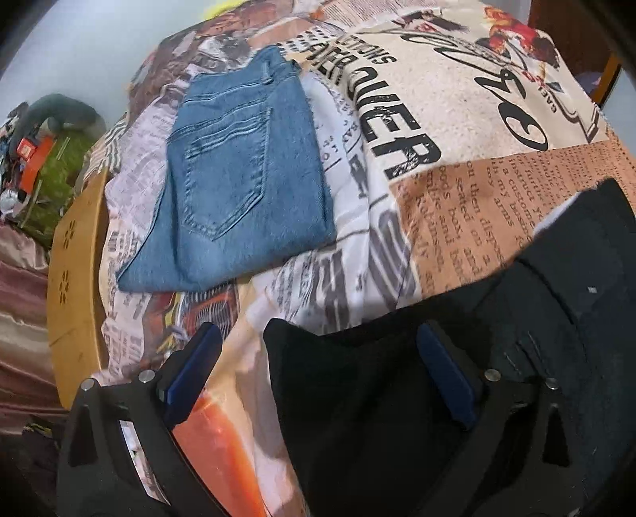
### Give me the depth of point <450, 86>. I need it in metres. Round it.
Maybe 0.14 metres.

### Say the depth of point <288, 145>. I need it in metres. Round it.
I'd say 0.18 metres.

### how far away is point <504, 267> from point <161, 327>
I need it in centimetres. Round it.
My estimate is 28 centimetres.

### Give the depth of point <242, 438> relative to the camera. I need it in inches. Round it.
Roughly 6 inches.

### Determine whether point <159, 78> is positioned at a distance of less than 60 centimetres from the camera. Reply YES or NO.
YES

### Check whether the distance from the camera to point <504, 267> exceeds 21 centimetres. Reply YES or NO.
NO

